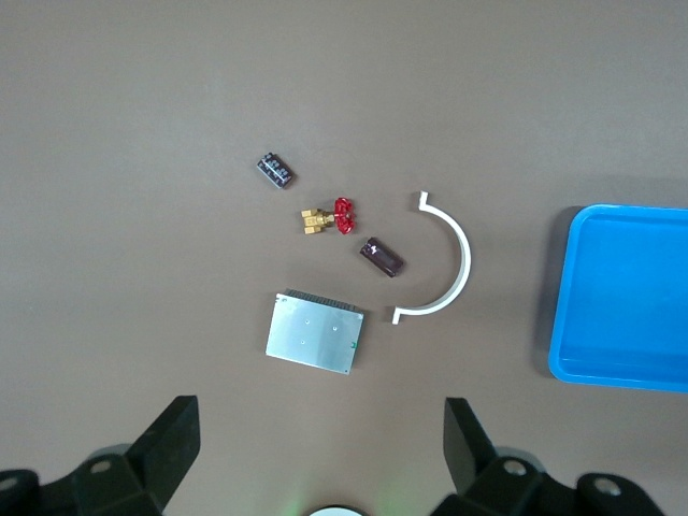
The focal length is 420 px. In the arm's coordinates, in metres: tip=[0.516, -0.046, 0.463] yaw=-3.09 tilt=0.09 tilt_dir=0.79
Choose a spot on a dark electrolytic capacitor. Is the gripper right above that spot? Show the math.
Dark electrolytic capacitor: pixel (376, 252)
Going straight down, the gripper lands at: (360, 258)
Offset right in the picture ≈ 0.024 m
Offset up in the picture ≈ 0.013 m
Picture right, in the arm's axes = (cos(yaw), sin(yaw)) = (cos(-3.09), sin(-3.09)) = (-0.999, -0.052)
Picture up, in the arm's axes = (-sin(yaw), cos(yaw)) = (0.052, -0.999)
Move = offset right × picture right + offset up × picture up = 0.024 × (-0.999, -0.052) + 0.013 × (0.052, -0.999) = (-0.023, -0.014) m
New position = tip + move = (0.516, -0.046) + (-0.023, -0.014) = (0.493, -0.060) m
Length of the move = √((-0.023)² + (-0.014)²) = 0.027 m
Lined up (within 0.02 m)? 0.027 ≥ 0.02, so no
